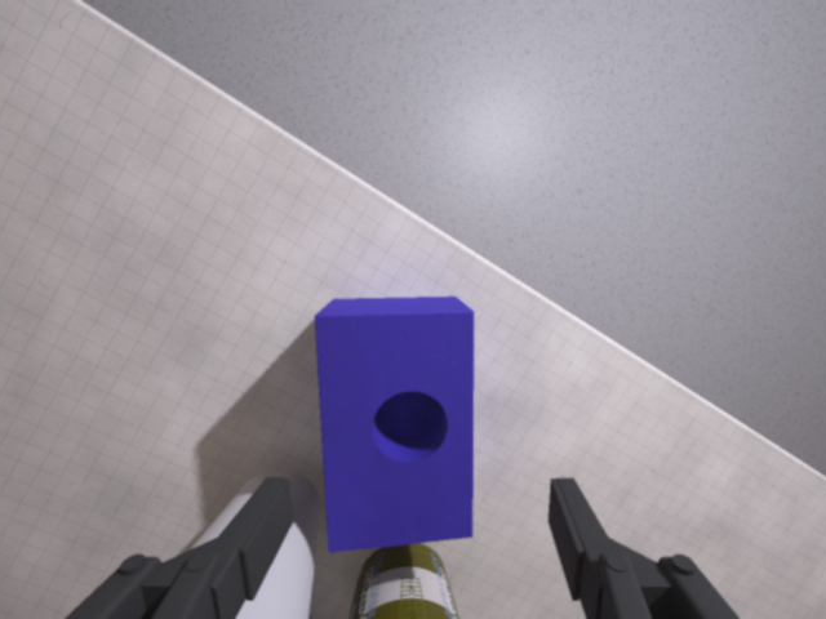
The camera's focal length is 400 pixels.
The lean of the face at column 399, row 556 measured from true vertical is 6 deg.
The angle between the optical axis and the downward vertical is 9 deg.
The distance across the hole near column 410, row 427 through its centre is 3.5 centimetres.
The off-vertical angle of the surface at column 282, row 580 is 5 deg.
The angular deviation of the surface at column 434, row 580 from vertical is 6 deg.
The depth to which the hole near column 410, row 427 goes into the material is 2.5 centimetres.
